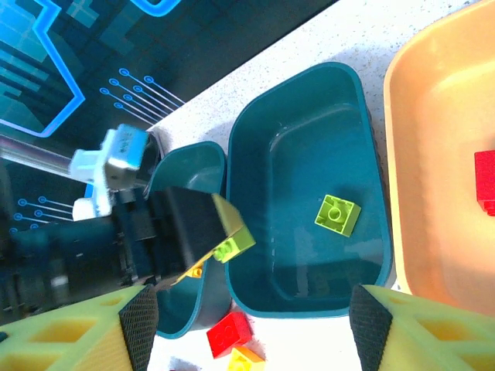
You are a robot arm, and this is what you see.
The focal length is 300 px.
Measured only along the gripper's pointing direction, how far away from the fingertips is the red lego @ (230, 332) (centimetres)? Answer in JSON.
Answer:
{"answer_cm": 16.2}
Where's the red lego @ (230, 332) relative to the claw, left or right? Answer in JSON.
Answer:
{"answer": "left"}
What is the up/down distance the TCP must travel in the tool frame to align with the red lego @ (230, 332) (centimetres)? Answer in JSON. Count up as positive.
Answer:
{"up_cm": -22.1}
